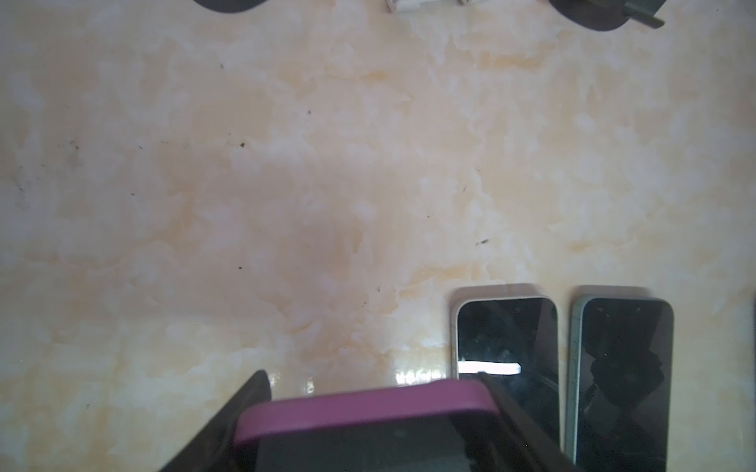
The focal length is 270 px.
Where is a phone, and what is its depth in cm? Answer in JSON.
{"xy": [620, 330], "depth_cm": 18.3}
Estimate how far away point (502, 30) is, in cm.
18.9
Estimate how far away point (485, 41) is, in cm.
18.8
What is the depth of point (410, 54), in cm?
18.2
